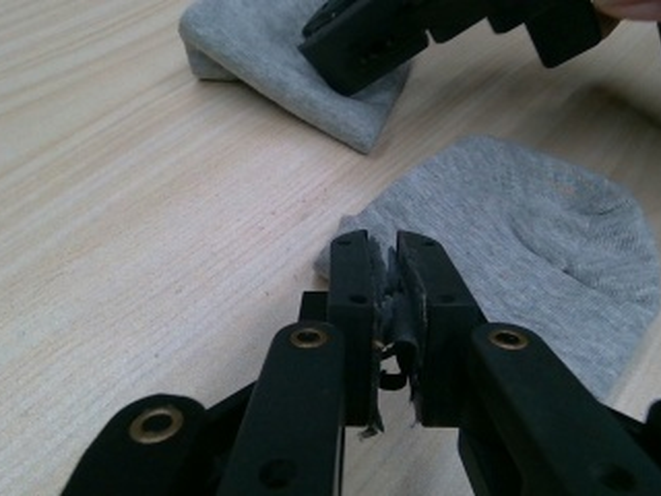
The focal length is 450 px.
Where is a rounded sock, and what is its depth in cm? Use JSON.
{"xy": [527, 226], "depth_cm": 14.1}
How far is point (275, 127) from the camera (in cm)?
16.8
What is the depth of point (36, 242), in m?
0.134
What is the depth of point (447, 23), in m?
0.137
